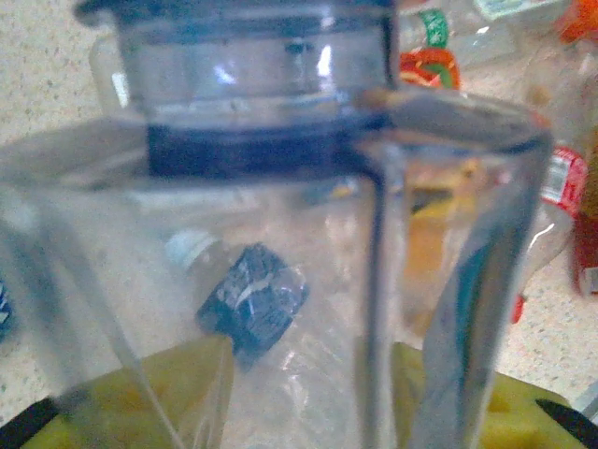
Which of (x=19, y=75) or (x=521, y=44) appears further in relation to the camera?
(x=521, y=44)

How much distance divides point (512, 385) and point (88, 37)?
351mm

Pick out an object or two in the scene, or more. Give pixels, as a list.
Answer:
- dark label (252, 299)
- clear plastic bottle (280, 187)

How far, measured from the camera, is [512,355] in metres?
0.28

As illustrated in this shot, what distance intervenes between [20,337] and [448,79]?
339 mm

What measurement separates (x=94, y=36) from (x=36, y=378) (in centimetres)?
25.5

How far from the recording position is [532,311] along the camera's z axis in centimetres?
29.4

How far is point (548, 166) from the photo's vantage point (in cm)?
25.2

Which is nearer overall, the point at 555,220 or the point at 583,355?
the point at 555,220

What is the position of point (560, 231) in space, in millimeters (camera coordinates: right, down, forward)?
(188, 5, 259)

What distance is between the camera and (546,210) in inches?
9.83

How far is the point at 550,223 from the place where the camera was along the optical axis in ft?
0.83

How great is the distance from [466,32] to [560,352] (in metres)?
0.26

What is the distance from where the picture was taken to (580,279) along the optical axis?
0.984 ft

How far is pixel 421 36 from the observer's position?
276 millimetres

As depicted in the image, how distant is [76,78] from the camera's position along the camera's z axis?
0.914ft

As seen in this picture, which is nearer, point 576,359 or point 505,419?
point 505,419

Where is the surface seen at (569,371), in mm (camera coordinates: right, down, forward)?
(216, 118, 288)
